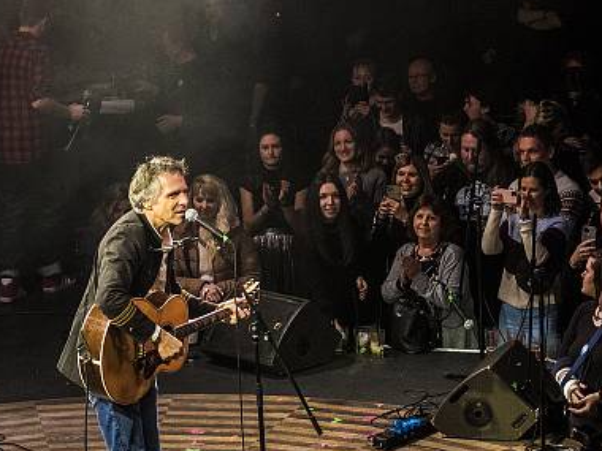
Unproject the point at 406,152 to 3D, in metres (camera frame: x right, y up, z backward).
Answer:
(0.66, 0.46, -10.62)

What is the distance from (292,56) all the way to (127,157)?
1.46 metres

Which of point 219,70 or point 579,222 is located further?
point 219,70

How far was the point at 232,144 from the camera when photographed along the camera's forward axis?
1232 centimetres

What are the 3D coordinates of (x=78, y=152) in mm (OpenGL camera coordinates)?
(-1683, 551, -12895)

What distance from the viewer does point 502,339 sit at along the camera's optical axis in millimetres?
10114

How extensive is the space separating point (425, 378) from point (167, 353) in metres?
3.39

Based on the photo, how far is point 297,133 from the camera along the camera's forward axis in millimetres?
11958

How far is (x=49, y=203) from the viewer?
12500mm

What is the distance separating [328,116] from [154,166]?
17.7 ft

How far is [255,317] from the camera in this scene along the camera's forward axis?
671cm

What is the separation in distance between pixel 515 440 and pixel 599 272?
3.83 feet

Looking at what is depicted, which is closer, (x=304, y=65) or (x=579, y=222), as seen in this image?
(x=579, y=222)

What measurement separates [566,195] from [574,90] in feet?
6.55

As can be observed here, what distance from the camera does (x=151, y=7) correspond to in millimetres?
13645

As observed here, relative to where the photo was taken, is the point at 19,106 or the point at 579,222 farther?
the point at 19,106

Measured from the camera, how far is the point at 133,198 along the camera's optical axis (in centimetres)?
691

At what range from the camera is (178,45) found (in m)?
12.6

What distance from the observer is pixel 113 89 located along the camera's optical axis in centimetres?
1260

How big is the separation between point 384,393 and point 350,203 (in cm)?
152

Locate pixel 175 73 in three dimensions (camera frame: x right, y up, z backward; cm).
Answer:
(-93, 112, -1253)
